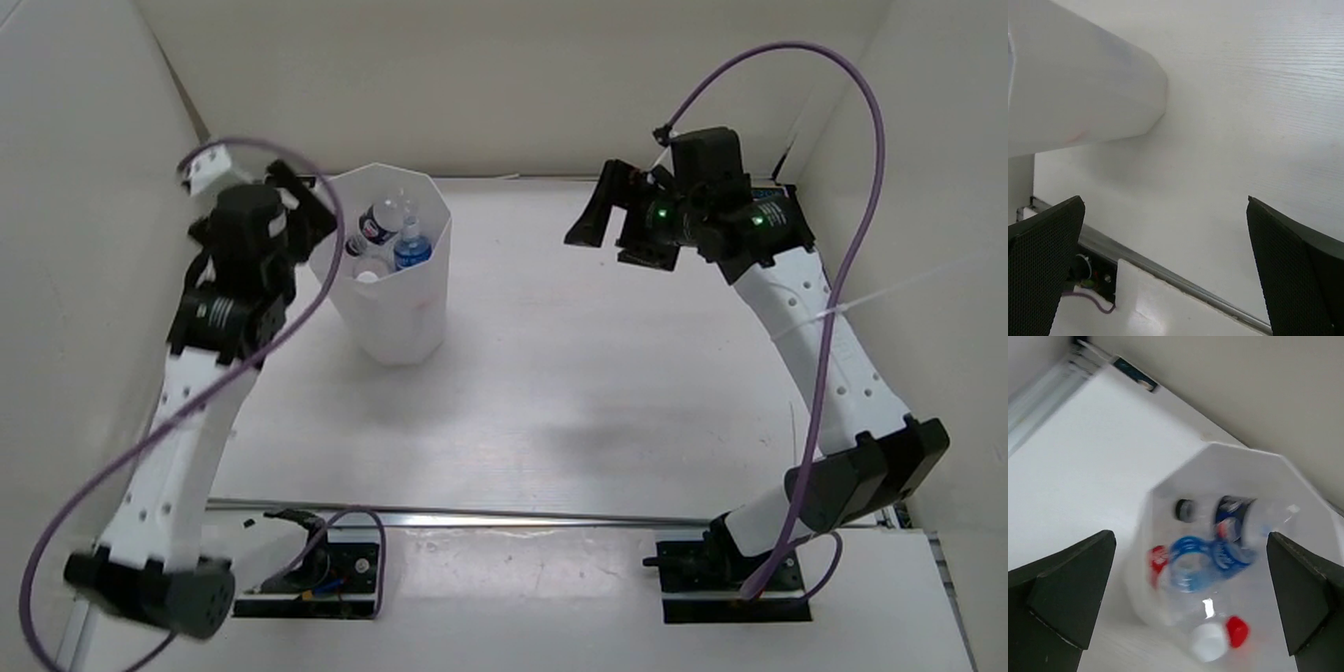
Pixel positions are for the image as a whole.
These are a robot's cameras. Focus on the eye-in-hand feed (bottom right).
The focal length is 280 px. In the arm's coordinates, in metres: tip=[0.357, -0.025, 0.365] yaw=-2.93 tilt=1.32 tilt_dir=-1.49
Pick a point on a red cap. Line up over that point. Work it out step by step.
Red cap: at (1238, 630)
Where the gripper would land: (1104, 593)
Offset right in the image ≈ 0.129 m
Offset up in the image ≈ -0.051 m
Image right, in the arm's axes = (cos(yaw), sin(yaw)) = (cos(-2.93), sin(-2.93)) = (-0.978, -0.210)
Image up, in the arm's axes = (-sin(yaw), cos(yaw)) = (0.210, -0.978)
Move = offset right × image right + offset up × image up = 0.129 × (-0.978, -0.210) + (-0.051) × (0.210, -0.978) = (-0.137, 0.023) m
New position = tip + move = (0.357, -0.025) + (-0.137, 0.023) = (0.220, -0.002) m
Length of the move = √((-0.137)² + 0.023²) = 0.139 m
Lined up to begin with (within 0.02 m)? 0.139 ≥ 0.02, so no
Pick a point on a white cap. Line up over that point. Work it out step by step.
White cap: at (1206, 644)
Where the gripper would land: (1104, 593)
Offset right in the image ≈ 0.056 m
Offset up in the image ≈ -0.059 m
Image right, in the arm's axes = (cos(yaw), sin(yaw)) = (cos(-2.93), sin(-2.93)) = (-0.978, -0.210)
Image up, in the arm's axes = (-sin(yaw), cos(yaw)) = (0.210, -0.978)
Move = offset right × image right + offset up × image up = 0.056 × (-0.978, -0.210) + (-0.059) × (0.210, -0.978) = (-0.067, 0.046) m
New position = tip + move = (0.357, -0.025) + (-0.067, 0.046) = (0.290, 0.021) m
Length of the move = √((-0.067)² + 0.046²) = 0.081 m
Lined up to begin with (within 0.02 m)? 0.081 ≥ 0.02, so no
